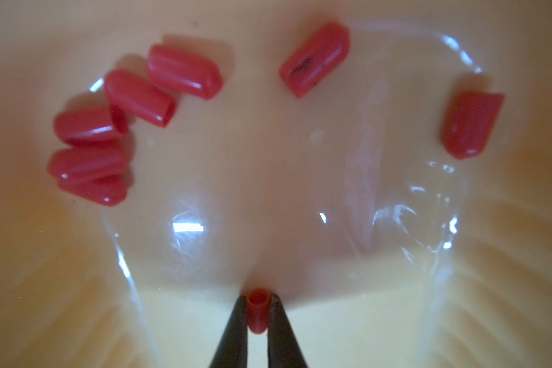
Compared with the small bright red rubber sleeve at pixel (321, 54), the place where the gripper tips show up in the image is lower.
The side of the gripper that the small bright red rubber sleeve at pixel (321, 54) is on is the right.
